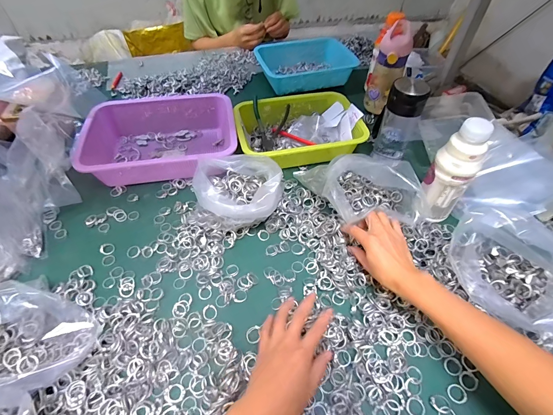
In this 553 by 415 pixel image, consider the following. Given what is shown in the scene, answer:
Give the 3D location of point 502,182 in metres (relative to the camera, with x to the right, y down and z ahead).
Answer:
(0.443, -0.049, 0.582)

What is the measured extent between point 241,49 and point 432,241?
2.746 ft

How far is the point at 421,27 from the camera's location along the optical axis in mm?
2078

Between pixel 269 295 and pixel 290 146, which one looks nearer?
pixel 269 295

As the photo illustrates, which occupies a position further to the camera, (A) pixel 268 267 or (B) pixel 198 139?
(B) pixel 198 139

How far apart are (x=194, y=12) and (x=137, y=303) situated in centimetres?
97.9

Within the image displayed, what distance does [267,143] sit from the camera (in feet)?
2.151

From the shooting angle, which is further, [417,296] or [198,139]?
[198,139]

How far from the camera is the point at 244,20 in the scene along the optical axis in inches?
41.77

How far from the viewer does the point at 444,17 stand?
2.119 m

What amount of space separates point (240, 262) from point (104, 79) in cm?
72.0

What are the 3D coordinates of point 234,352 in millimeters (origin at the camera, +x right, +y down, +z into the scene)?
(-57, 197, 405)

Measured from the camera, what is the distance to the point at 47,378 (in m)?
0.354

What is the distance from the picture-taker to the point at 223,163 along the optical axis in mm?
511

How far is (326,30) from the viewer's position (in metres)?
1.895

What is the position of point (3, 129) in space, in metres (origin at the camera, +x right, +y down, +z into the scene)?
(-0.524, -0.149, 0.570)

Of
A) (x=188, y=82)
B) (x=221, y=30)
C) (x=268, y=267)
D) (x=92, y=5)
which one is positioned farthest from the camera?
(x=92, y=5)

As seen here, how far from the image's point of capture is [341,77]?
2.788 feet

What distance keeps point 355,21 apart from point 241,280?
2115 mm

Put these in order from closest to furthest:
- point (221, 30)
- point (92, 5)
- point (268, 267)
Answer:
1. point (268, 267)
2. point (221, 30)
3. point (92, 5)

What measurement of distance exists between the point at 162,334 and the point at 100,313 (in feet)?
0.315

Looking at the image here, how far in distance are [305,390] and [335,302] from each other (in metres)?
0.163

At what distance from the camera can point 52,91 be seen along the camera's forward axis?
2.042ft
